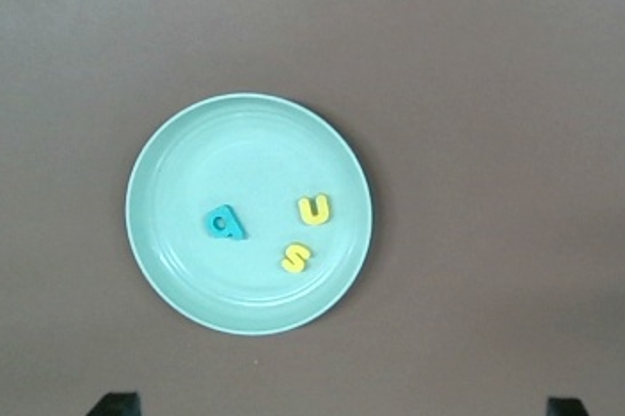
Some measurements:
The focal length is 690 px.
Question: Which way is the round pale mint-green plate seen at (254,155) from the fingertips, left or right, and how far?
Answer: 4.0 inches to the left

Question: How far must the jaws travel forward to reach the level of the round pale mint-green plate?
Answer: 16.0 inches

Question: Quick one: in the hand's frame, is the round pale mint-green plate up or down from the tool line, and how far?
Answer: 0.7 inches up

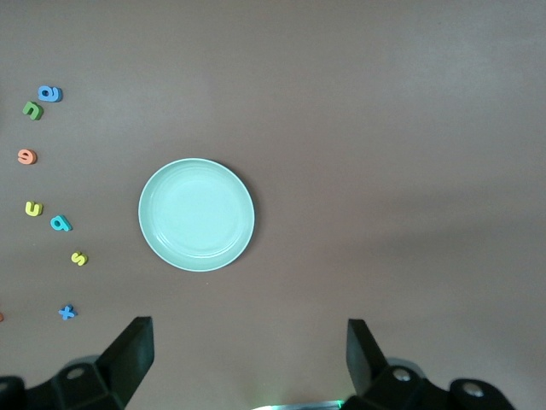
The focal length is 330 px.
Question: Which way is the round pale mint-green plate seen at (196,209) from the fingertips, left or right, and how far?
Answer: 4.8 inches to the left

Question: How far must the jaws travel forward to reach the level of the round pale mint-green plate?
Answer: 16.5 inches

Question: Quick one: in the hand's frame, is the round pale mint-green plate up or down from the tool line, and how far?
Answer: 0.2 inches up

